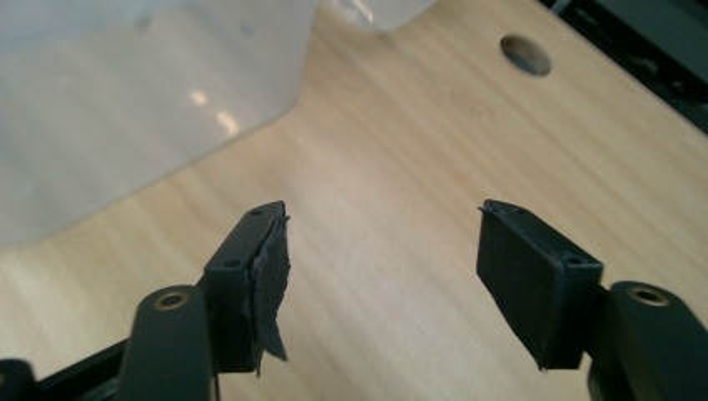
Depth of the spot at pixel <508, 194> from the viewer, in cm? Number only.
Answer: 23
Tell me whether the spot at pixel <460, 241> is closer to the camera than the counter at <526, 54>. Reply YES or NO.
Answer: YES
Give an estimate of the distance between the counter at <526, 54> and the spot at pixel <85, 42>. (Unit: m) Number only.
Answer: 0.32
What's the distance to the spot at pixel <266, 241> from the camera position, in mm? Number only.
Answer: 81
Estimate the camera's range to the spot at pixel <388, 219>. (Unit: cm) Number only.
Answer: 20
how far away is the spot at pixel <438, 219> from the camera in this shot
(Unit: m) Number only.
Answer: 0.21
